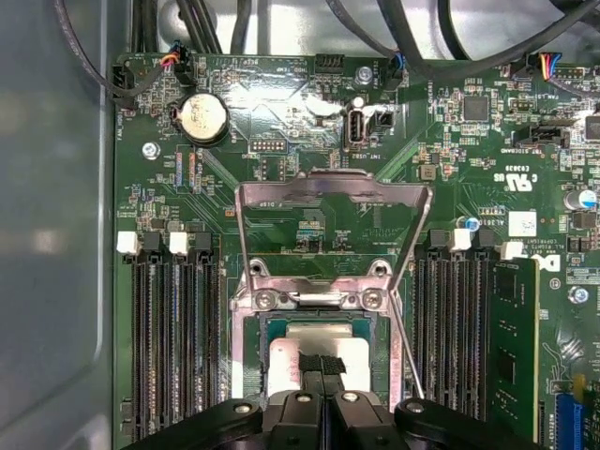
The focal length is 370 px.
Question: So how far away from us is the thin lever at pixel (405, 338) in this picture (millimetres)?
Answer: about 168 mm

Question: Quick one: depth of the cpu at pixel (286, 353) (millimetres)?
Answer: about 159 mm

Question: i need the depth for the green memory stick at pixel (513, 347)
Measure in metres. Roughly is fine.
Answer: about 0.15 m

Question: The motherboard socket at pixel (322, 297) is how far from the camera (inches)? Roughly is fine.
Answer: about 6 in

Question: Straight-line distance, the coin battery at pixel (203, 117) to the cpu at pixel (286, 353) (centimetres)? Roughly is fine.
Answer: about 11 cm

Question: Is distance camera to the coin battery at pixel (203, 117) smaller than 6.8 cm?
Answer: nope

